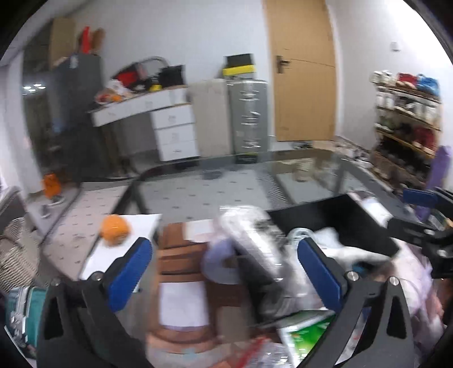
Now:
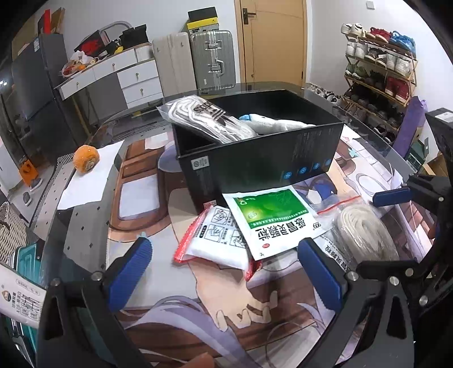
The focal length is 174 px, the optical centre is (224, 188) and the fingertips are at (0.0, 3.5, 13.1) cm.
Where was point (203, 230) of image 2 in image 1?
[260, 366]
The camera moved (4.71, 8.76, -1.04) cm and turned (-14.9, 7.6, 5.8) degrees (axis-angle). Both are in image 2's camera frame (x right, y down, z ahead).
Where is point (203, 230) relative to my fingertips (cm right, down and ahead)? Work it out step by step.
Same point in image 1: (260, 366)
Lens distortion: too large to triangulate
Depth by eye ≈ 13.6 cm
Right of the camera = (x - centre x) × depth / focal length = (203 - 224) × 13.6 / 174 = -1.6 cm
Down from the camera = (y - centre y) × depth / focal length = (230 - 188) × 13.6 / 174 = 3.3 cm
Offset = (right, down, depth) - fingertips = (-1.6, 3.3, 13.6) - (0.0, 3.5, 13.1) = (-1.6, -0.2, 0.5) cm
Between the fingers? maybe
